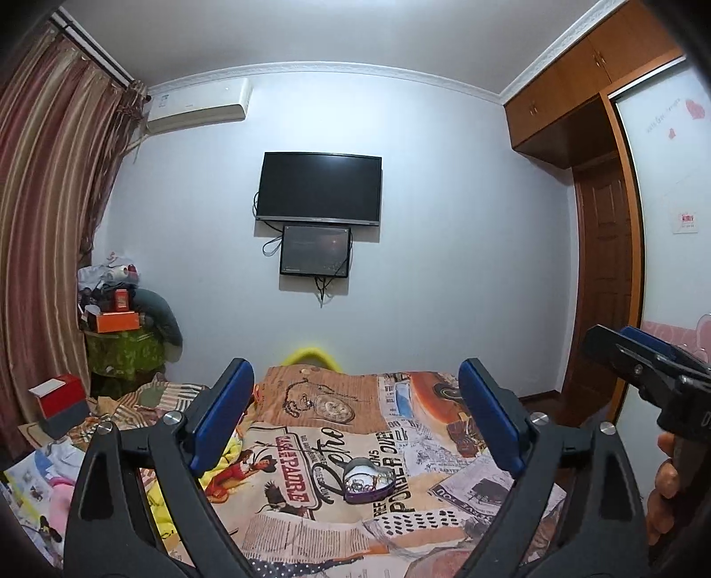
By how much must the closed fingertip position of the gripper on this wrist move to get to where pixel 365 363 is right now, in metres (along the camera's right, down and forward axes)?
(0.060, 0.441, 1.524)

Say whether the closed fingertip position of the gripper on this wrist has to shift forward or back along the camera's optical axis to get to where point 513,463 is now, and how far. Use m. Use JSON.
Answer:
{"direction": "back", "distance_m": 0.056}

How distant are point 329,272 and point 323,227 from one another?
0.258 metres

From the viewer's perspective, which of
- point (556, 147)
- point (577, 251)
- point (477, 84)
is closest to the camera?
point (556, 147)

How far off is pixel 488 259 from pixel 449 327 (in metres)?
0.541

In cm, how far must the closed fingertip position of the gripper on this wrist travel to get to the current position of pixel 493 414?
7.0

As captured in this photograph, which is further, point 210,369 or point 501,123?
point 501,123

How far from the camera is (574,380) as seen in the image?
1.612m

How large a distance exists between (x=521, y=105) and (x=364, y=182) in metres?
1.420

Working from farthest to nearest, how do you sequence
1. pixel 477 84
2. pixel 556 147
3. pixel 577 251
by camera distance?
pixel 577 251 → pixel 477 84 → pixel 556 147

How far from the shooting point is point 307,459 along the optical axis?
475 millimetres

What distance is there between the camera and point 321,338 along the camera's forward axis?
1.620 m

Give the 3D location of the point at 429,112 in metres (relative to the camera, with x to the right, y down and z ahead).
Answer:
(0.528, -1.249, 1.626)

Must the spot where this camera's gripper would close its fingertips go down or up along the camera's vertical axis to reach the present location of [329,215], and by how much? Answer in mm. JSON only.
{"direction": "up", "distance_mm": 442}

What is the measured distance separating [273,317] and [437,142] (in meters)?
1.582

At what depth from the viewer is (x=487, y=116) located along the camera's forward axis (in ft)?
5.471

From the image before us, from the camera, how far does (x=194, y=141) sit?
4.874 feet

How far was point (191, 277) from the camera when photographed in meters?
1.522

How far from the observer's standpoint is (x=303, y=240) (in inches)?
59.56

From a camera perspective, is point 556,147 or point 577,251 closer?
point 556,147

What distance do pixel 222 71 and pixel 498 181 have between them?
227.4 centimetres

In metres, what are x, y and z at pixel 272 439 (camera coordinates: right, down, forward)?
(-0.205, 0.370, 0.569)

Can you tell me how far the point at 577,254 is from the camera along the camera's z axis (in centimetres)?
171.5

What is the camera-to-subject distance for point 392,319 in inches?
65.21

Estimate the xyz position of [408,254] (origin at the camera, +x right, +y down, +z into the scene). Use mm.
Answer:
(320, -200, 1648)

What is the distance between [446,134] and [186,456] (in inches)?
81.23

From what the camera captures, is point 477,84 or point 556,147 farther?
point 477,84
